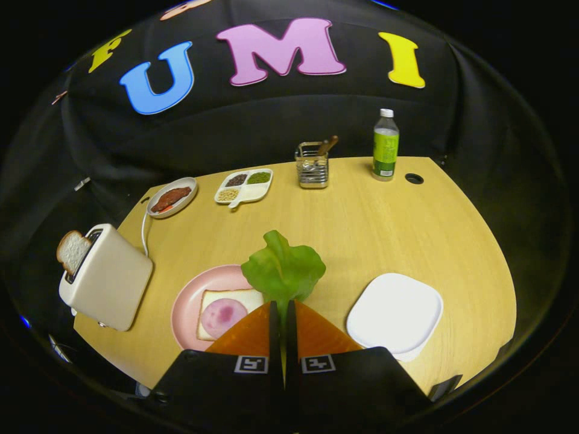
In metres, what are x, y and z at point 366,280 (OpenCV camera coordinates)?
(0.125, 0.117, 0.288)

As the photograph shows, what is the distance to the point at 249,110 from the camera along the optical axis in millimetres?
560

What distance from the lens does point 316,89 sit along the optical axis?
0.51 meters

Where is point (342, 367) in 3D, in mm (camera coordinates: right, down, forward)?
(22, 68, 54)

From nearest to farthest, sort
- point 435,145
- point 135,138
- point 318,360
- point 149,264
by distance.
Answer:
point 318,360 → point 149,264 → point 135,138 → point 435,145

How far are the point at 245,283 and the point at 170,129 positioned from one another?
27.38 inches

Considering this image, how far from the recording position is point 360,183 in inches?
19.33

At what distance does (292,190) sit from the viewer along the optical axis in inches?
20.34

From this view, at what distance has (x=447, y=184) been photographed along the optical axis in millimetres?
424

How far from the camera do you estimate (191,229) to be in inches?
18.37

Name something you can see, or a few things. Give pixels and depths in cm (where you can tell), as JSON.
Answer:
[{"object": "cream toaster", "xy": [105, 279]}, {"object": "metal utensil holder", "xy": [312, 165], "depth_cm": 45.6}, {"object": "white square tray", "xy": [395, 311], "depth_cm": 22.2}, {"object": "green-labelled bottle", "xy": [386, 145], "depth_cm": 41.0}, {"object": "pink plate", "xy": [186, 304], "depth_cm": 27.3}, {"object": "wooden table", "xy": [377, 234], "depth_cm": 35.5}]

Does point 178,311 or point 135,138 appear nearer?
point 178,311

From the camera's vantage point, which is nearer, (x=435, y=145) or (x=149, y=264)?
(x=149, y=264)

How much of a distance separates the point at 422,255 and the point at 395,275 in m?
0.09

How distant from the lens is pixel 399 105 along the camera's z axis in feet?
1.74

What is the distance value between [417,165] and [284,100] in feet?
1.60

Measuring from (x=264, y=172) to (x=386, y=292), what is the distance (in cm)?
49.5

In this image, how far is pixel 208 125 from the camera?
590 mm
